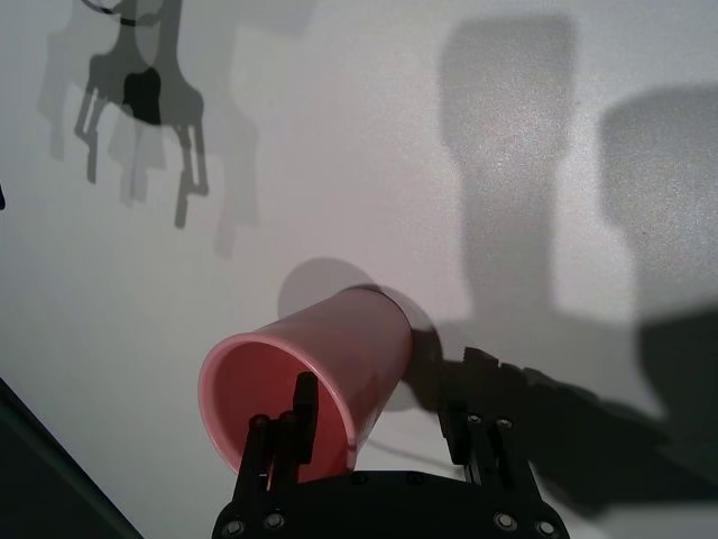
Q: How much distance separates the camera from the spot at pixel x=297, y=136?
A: 21.6 cm.
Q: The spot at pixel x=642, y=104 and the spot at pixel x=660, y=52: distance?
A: 1.7 cm.
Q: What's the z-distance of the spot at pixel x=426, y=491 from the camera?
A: 10.6 cm.
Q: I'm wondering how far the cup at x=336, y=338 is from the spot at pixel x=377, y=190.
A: 7.9 cm.
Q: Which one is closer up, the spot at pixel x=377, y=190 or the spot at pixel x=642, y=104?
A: The spot at pixel x=642, y=104.
